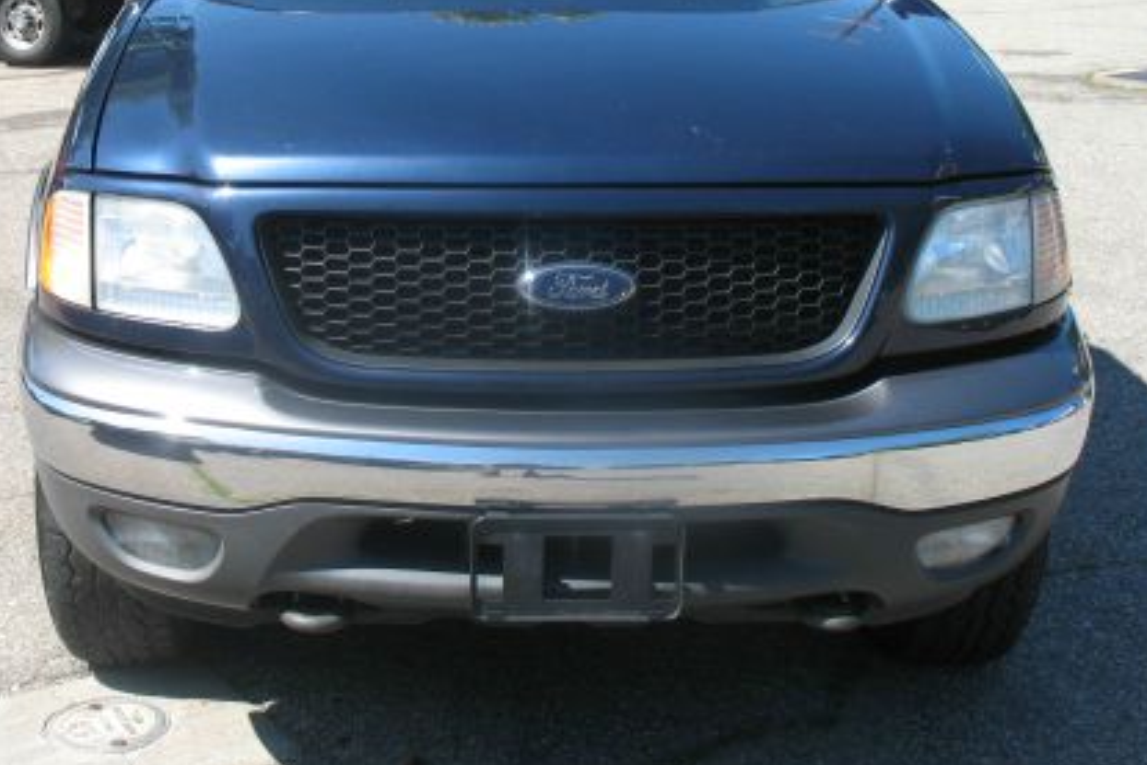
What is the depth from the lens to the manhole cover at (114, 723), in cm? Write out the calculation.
Edge pixels: (42, 726), (169, 726)
True size parallel to the image plane ≈ 23.4 cm
Apparent size = 169 - 42 = 127 px
Focal length ≈ 1640 px
Distance from the camera = focal length × true size / apparent size = 1640 × 23.4 / 127 = 302.2 cm
